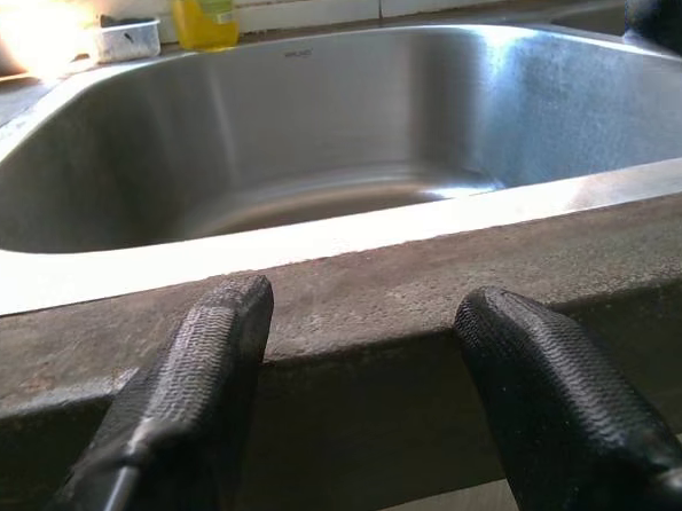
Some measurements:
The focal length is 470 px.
Can you measure point (294,77) to point (337,356)? [centimeters] Digits only.

52.0

Can you measure point (319,76) to point (651,206)? [centimeters] Digits only.

48.5

Can you measure point (297,54) to point (375,285)? [centimeters] Digits only.

50.1

Say the depth of point (294,77). [centimeters] Digits only.

55.8

Find the depth of point (651,206). [centimeters] Digits only.

13.8

Is point (73,206) or is point (297,54) the farther one from the camera?

point (297,54)

Range to point (375,285)? [centimeters] Digits only.

11.5

